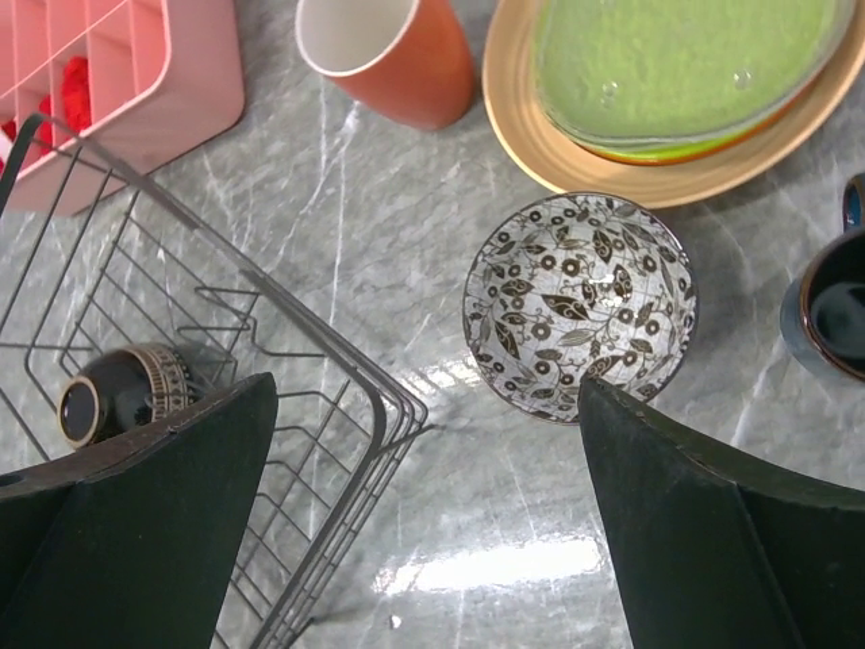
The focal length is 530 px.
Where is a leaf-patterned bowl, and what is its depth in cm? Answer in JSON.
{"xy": [581, 290], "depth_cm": 31.1}
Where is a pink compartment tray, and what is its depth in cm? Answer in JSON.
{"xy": [176, 77], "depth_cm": 39.8}
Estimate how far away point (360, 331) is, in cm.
39.1
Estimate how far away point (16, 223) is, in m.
0.629
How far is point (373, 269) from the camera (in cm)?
39.1
